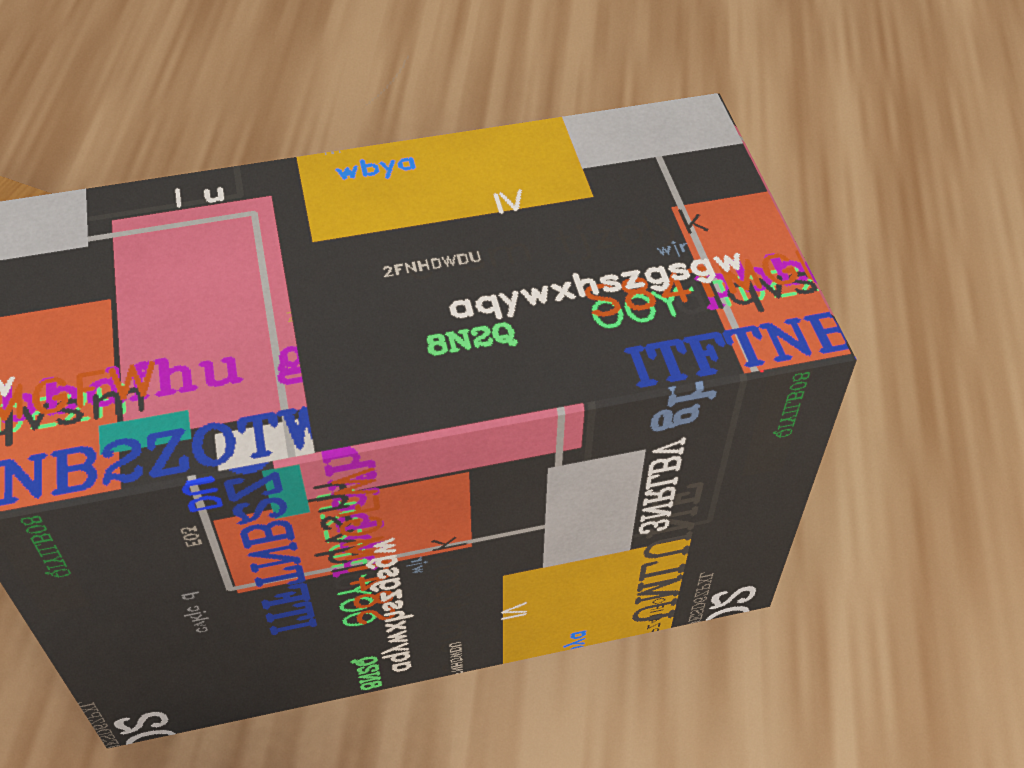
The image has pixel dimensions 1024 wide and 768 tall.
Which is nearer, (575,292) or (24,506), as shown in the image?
(24,506)

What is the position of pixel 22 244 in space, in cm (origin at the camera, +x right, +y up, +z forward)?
(-7.9, 2.3, 20.4)

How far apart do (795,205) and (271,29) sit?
0.160 m

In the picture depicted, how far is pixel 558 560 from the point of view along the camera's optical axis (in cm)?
21.8

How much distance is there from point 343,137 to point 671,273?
0.536ft

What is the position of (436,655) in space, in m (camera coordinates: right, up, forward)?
(-0.014, -0.051, 0.236)

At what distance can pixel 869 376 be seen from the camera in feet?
0.954

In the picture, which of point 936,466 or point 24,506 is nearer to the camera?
point 24,506

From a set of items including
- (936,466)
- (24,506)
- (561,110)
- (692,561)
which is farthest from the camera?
(561,110)

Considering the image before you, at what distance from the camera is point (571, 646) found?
24.7 centimetres

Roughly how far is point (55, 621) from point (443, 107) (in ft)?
0.642

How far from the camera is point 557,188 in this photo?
0.213 metres

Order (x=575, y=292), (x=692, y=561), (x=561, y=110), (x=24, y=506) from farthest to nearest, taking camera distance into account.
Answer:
(x=561, y=110) > (x=692, y=561) > (x=575, y=292) > (x=24, y=506)

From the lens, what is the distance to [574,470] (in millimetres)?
197

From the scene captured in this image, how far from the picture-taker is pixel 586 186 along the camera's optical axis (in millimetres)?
213

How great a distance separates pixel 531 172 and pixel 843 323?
116 mm

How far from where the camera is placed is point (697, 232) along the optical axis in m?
0.207

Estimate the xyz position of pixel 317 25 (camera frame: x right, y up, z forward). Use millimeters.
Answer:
(-57, 105, 370)

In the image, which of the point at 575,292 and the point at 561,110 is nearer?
the point at 575,292

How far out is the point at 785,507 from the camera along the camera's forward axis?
22.2 centimetres

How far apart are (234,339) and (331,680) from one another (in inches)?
2.96

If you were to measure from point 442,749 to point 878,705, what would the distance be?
0.083 m

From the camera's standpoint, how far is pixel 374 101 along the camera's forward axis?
1.145 feet
